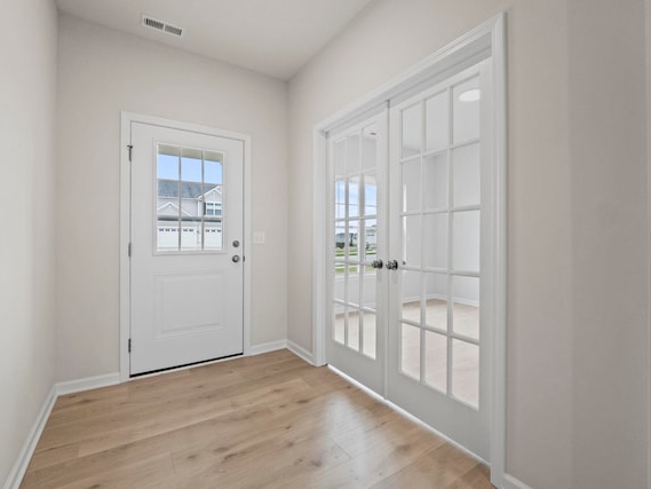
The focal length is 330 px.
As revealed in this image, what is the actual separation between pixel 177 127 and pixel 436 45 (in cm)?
219

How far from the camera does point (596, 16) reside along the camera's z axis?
1145 mm

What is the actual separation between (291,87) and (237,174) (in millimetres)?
1085

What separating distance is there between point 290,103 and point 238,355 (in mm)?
2573

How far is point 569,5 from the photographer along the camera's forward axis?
1.21 meters

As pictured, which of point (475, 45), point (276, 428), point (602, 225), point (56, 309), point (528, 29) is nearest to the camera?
point (602, 225)

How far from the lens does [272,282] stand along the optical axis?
3.36 metres

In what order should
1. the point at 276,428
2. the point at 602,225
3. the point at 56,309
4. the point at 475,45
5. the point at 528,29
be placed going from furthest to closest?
the point at 56,309 > the point at 276,428 > the point at 475,45 > the point at 528,29 > the point at 602,225

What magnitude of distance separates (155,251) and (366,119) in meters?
2.04

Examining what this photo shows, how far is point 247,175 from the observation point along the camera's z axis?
10.5 feet

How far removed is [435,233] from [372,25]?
1527mm

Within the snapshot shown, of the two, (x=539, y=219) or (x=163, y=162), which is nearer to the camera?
(x=539, y=219)

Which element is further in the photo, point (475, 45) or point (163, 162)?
point (163, 162)

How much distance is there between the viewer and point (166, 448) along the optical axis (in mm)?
1807

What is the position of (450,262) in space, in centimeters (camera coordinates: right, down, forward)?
(69, 10, 178)

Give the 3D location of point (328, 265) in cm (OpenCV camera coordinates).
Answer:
(4, 18, 291)

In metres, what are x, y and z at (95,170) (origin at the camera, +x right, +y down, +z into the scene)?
(-1.76, -0.57, 2.58)

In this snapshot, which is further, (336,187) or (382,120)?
(336,187)

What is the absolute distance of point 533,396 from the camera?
4.37ft

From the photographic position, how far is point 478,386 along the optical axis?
1646 mm

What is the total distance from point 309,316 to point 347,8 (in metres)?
2.48

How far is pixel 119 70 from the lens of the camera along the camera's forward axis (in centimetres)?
267

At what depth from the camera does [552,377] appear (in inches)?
50.0
